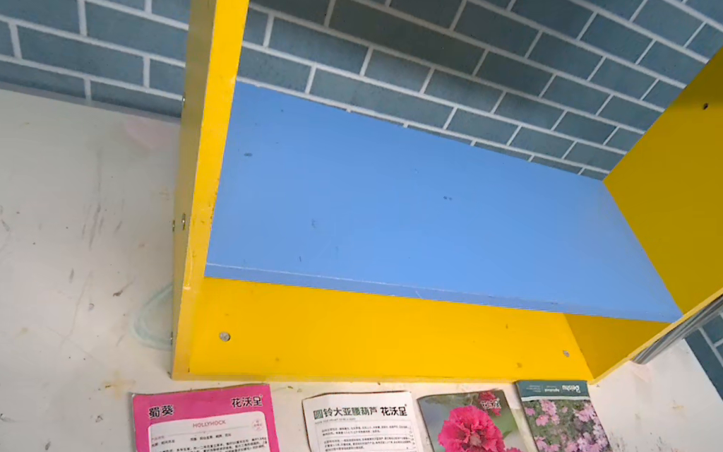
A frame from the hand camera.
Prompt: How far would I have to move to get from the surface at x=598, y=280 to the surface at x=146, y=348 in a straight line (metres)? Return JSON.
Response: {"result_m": 0.433}

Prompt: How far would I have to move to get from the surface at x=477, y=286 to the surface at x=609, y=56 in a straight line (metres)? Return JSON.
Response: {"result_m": 0.508}

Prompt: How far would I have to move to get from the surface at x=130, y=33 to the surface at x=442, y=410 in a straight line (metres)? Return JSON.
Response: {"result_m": 0.507}

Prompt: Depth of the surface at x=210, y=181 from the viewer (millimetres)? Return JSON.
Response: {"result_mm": 269}

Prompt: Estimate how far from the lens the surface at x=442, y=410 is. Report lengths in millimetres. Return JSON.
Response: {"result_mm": 466}

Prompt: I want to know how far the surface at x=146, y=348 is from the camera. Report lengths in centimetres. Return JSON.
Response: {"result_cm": 40.7}

